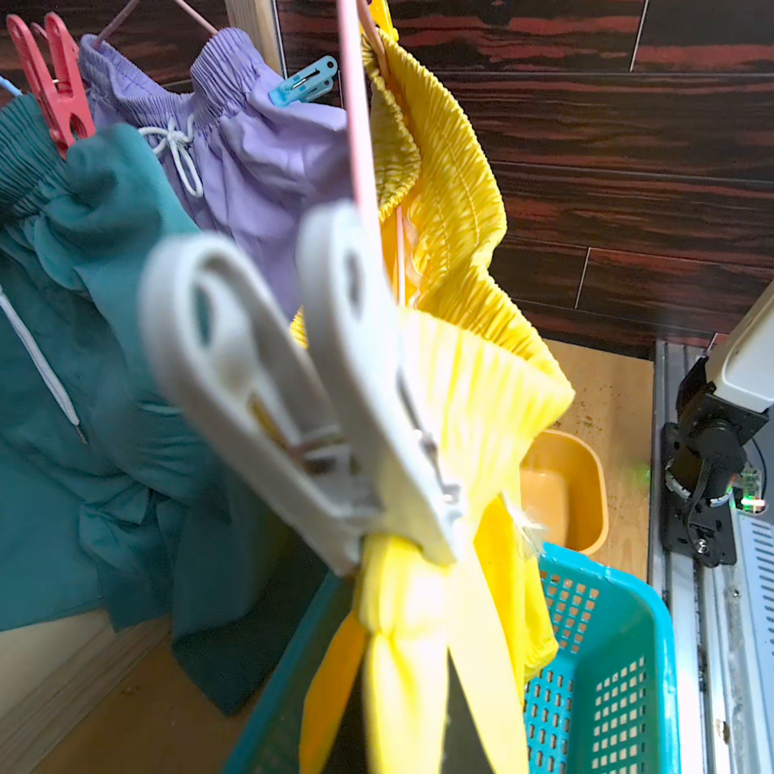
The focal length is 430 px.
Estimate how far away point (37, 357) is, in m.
0.321
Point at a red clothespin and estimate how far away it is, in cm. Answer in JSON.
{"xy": [57, 87], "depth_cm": 21.2}
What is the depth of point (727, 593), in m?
0.438
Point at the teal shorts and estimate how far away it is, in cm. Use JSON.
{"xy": [31, 334], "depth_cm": 31.6}
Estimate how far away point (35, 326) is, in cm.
31.9
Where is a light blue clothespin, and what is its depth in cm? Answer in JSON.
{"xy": [304, 82], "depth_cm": 32.4}
